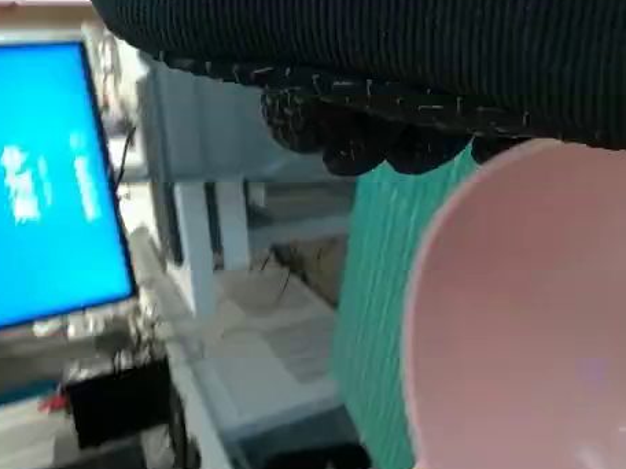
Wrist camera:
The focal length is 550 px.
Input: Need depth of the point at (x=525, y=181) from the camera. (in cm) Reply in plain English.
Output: 16.1 cm.
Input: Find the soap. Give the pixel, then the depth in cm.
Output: I can't find the soap in this picture.
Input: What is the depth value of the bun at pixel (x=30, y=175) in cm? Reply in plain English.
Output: I don't see any bun in this image.
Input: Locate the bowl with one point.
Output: (x=603, y=365)
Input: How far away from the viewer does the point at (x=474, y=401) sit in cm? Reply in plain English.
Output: 19.3 cm, roughly.
